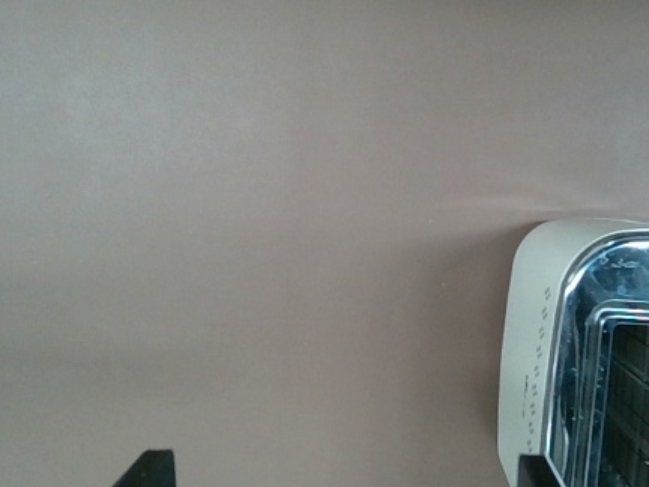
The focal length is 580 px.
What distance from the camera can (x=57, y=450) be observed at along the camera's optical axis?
22.79 inches

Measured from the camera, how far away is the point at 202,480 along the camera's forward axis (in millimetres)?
563

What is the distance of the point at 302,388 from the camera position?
1.780ft

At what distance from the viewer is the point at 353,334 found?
532 mm

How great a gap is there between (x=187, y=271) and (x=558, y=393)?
343mm

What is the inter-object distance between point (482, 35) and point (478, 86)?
1.72 inches

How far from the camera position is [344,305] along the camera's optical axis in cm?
53.1

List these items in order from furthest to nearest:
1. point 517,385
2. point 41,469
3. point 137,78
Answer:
point 41,469 → point 137,78 → point 517,385

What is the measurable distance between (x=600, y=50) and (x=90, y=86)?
450mm

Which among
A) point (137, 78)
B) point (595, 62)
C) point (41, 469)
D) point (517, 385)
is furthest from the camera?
point (41, 469)

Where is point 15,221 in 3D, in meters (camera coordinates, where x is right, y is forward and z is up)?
(-0.280, 0.565, 0.020)

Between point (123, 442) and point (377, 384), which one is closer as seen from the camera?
point (377, 384)

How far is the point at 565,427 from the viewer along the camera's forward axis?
34.2 centimetres

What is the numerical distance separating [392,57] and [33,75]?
1.052ft

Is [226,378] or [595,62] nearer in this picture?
[595,62]

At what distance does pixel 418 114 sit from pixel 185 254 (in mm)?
245

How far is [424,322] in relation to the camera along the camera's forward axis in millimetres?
523

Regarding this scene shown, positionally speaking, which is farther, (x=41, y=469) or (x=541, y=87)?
(x=41, y=469)

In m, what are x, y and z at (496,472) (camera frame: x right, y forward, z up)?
(0.161, 0.525, -0.215)

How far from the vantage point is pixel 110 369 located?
56.5cm

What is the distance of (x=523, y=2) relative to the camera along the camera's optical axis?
48.7 centimetres

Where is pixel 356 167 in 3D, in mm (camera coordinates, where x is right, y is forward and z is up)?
(30, 519, 67)

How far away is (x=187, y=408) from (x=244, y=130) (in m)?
0.263
